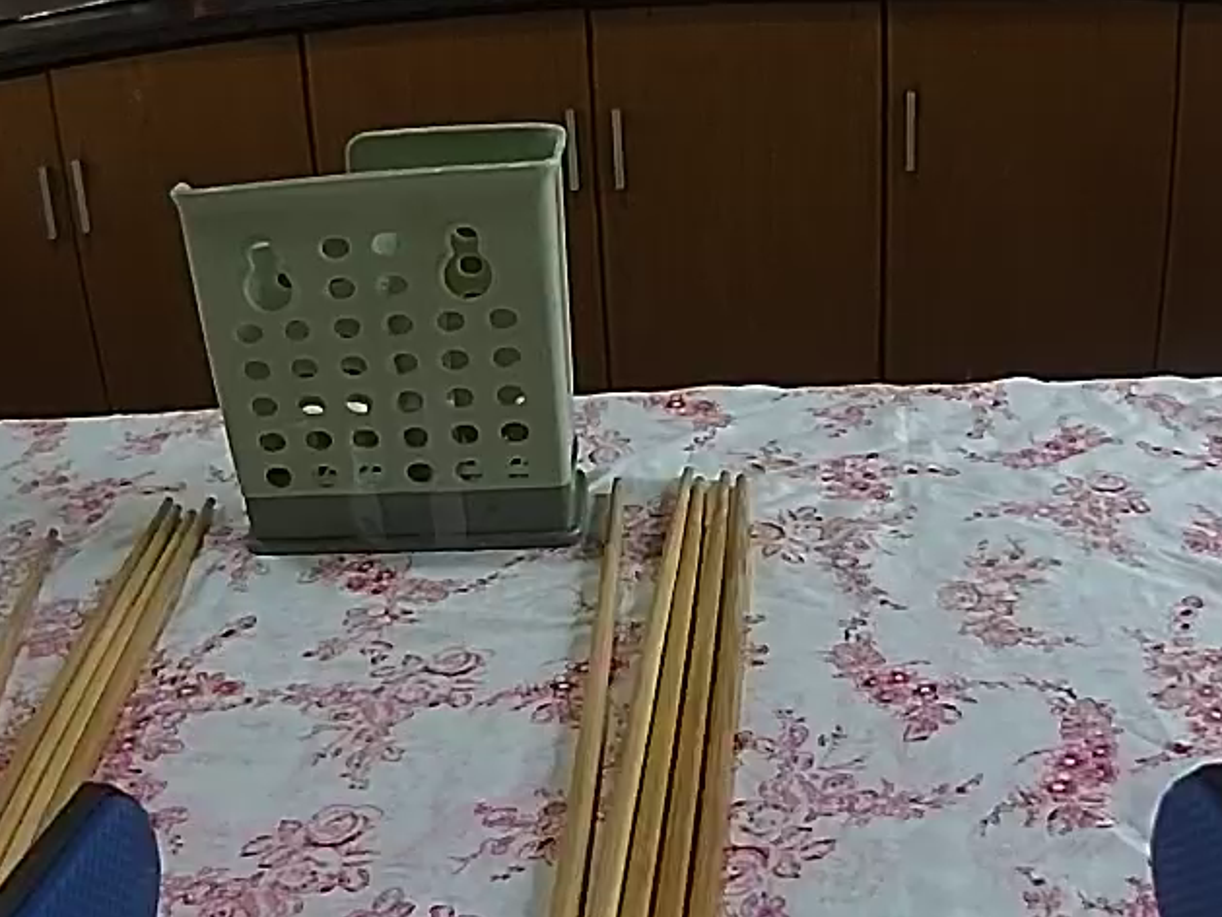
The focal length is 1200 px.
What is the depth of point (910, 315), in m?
1.610
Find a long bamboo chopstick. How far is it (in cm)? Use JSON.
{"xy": [612, 552], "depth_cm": 42.0}
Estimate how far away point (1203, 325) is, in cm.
161.2
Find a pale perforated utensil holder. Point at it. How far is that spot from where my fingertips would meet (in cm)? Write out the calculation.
Where the fingertips would meet: at (668, 773), depth: about 12.9 cm
Pale perforated utensil holder: at (385, 315), depth: about 39.5 cm
Forward = object depth - fingertip depth = 39.5 - 12.9 = 26.6 cm
Right of the fingertips: about -9.3 cm
Down from the fingertips: about -7.9 cm
Straight-line distance = sqrt(forward^2 + right^2 + down^2) = sqrt(26.6^2 + (-9.3)^2 + (-7.9)^2) = 29.3 cm
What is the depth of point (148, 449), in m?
0.523
